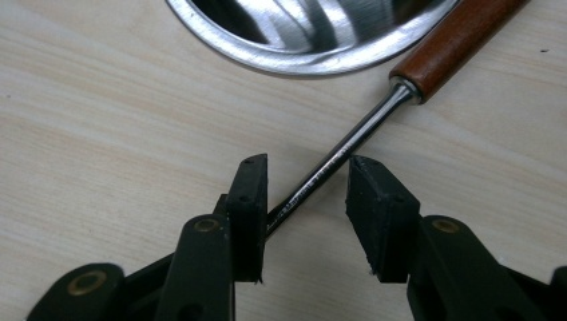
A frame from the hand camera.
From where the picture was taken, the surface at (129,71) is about 129 millimetres away.
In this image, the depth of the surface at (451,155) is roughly 119 millimetres.
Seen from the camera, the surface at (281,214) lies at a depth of 109 millimetres.
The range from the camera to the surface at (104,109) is 130 millimetres.
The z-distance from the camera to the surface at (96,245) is 129 millimetres.
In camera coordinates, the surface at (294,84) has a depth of 124 millimetres.
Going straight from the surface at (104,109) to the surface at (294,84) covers 86 millimetres.
